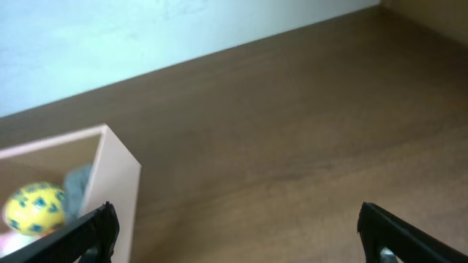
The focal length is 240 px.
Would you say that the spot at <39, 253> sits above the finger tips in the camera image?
no
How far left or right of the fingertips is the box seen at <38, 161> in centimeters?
30cm left
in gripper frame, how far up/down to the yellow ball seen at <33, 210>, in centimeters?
14cm down
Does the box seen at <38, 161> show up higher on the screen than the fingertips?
yes
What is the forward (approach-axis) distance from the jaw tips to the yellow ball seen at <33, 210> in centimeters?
approx. 15cm
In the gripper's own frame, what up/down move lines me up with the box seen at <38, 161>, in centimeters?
12cm down
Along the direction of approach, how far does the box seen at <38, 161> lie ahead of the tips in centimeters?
approx. 24cm
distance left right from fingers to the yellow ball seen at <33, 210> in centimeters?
25cm left
